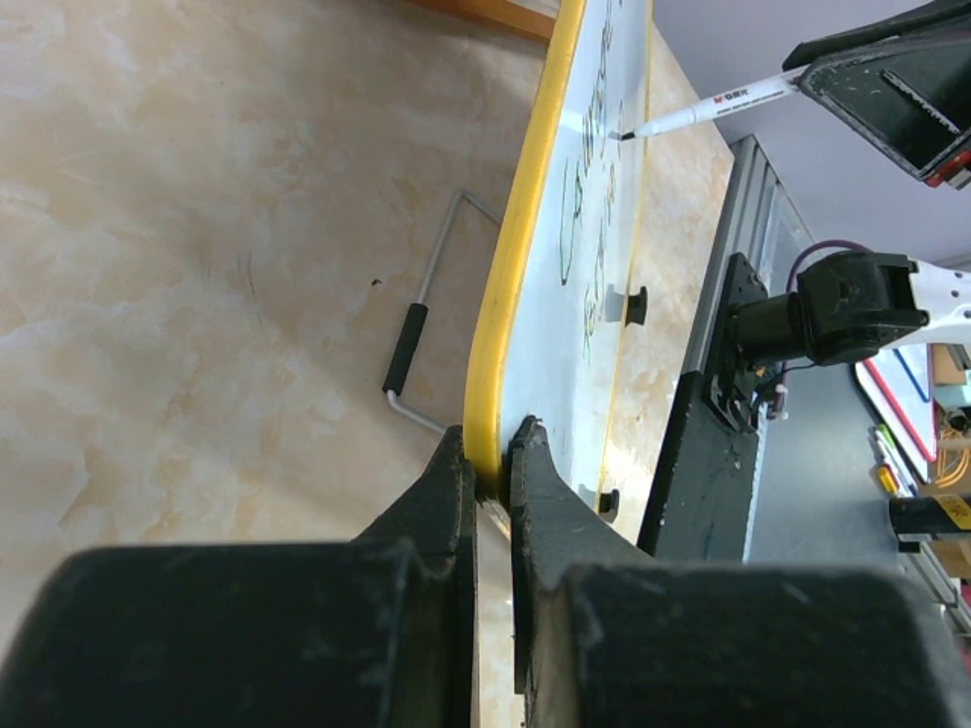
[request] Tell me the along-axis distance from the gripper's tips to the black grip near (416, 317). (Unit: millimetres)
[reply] 144 mm
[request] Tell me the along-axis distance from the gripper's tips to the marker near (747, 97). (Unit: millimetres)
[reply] 196 mm
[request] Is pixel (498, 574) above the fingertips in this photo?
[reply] no
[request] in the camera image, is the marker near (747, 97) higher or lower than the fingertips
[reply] higher
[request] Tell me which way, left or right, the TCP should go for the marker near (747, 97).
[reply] right
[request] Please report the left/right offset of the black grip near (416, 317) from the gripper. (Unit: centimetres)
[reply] left: 4.4 cm
